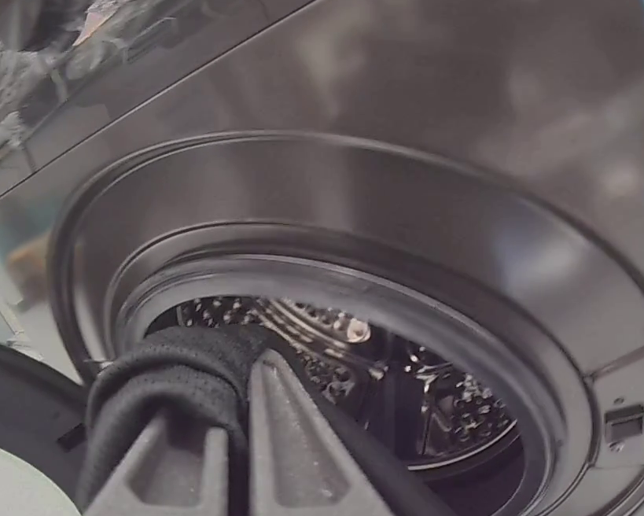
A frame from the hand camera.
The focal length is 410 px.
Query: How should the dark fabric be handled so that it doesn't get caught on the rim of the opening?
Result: Keep a firm grip on it and move it slowly through the middle of the opening, clear of the rim.
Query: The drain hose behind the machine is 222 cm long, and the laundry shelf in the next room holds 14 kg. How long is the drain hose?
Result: 222 cm
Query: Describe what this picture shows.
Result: A gripper holds a piece of dark cloth at the open round door of a front-loading washing machine or dryer.
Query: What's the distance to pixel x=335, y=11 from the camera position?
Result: 12.3 cm.
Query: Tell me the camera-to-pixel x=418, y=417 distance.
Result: 56.3 cm.
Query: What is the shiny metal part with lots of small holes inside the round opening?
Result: It is the drum of a washing machine or dryer.
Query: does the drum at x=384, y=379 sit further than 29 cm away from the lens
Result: Yes.
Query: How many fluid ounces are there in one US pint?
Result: 16 fluid ounces
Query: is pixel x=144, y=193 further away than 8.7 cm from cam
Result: Yes.
